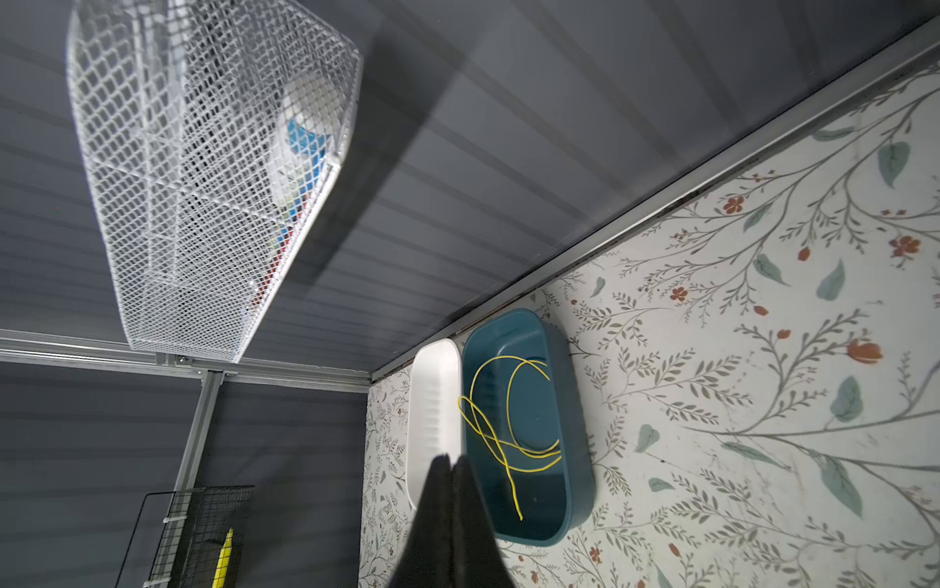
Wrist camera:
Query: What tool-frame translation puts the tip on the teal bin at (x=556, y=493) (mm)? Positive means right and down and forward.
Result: 129, 303, 189
